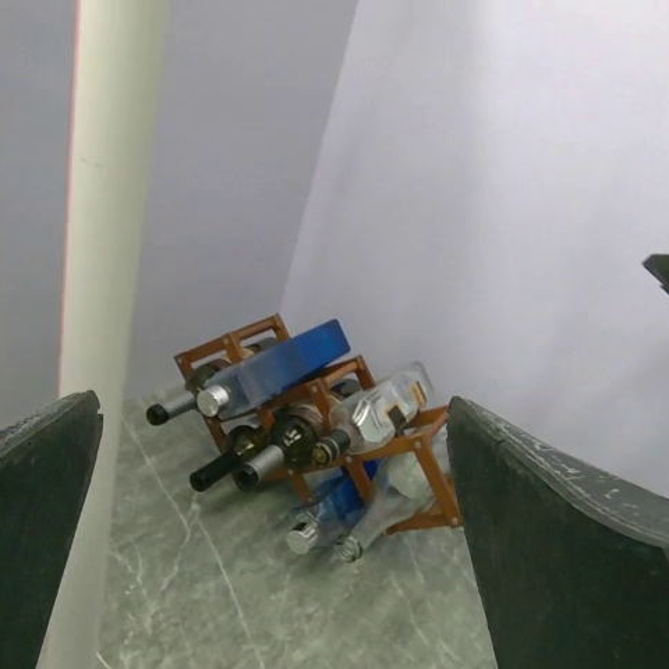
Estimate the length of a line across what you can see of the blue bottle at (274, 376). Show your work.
Physical size ≈ 6.3 cm
Edge pixels: (263, 352), (281, 392)
Size in the image = √((281 - 263)² + (392 - 352)²) = 44 px
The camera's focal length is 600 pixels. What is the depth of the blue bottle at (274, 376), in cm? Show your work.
Distance = focal length × physical size / size in the image = 600 × 6.3 / 44 = 85.9 cm
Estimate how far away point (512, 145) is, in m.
0.908
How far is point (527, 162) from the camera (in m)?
0.898
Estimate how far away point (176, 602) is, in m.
0.722
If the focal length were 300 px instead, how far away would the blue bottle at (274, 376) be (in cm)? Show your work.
Distance = focal length × physical size / size in the image = 300 × 6.3 / 44 = 43.0 cm
